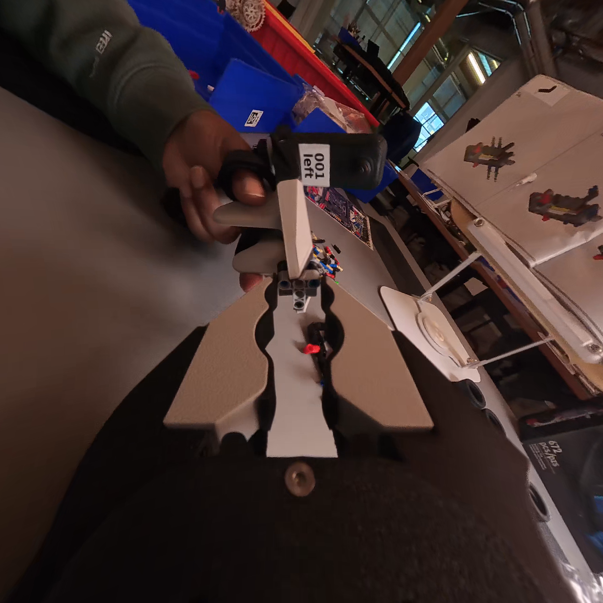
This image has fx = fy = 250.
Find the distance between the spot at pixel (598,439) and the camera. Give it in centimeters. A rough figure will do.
36
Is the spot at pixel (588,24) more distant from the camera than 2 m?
yes
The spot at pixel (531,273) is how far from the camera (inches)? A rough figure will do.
12
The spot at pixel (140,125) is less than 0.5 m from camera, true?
yes
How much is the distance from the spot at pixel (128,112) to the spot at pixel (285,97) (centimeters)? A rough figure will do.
35
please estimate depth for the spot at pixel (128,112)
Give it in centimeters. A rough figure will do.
23
